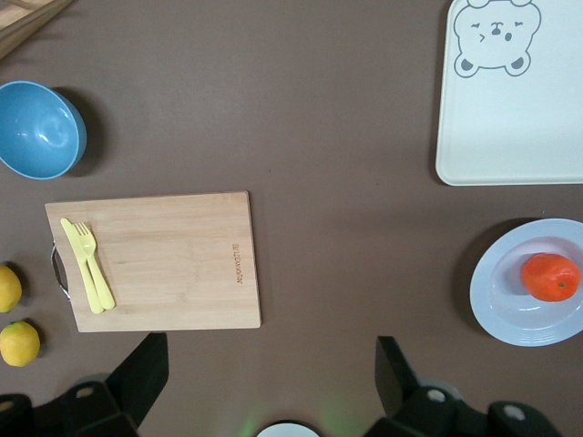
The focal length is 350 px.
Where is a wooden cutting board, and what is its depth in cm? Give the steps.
Position in the image: (175, 254)
Edges: (64, 270), (253, 259)
Size in the image = sqrt((253 - 64)**2 + (270 - 259)**2) = 189 px
Real size ~ 32.4 cm
Depth = focal length * real size / size in the image = 350 * 32.4 / 189 = 60.0 cm
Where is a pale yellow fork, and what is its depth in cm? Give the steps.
Position in the image: (86, 237)
Edges: (81, 223), (110, 308)
Size in the image = sqrt((110 - 81)**2 + (308 - 223)**2) = 90 px
Real size ~ 15.3 cm
Depth = focal length * real size / size in the image = 350 * 15.3 / 90 = 59.5 cm
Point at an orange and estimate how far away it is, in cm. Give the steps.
Position in the image: (549, 275)
Edges: (551, 253), (551, 301)
Size in the image = 301 - 253 = 48 px
Real size ~ 7.3 cm
Depth = focal length * real size / size in the image = 350 * 7.3 / 48 = 53.2 cm
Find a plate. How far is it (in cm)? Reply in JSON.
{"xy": [515, 318], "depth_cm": 58.2}
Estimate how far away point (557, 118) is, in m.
0.510
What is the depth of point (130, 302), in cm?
60.8
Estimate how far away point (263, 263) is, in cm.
59.1
